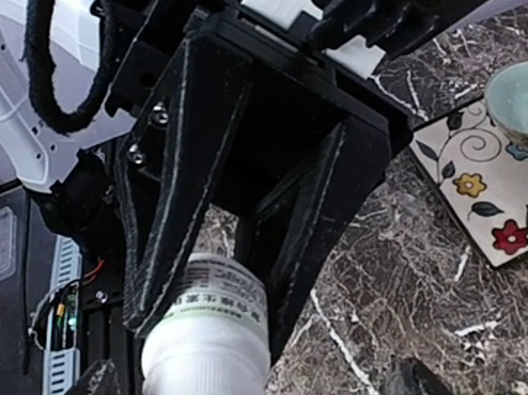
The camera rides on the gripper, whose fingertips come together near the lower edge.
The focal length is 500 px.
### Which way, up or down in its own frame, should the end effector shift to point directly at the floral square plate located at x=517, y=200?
It's down.

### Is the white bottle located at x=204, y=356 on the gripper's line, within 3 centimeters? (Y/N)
Y.

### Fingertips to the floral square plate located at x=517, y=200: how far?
I estimate 44.8 centimeters.

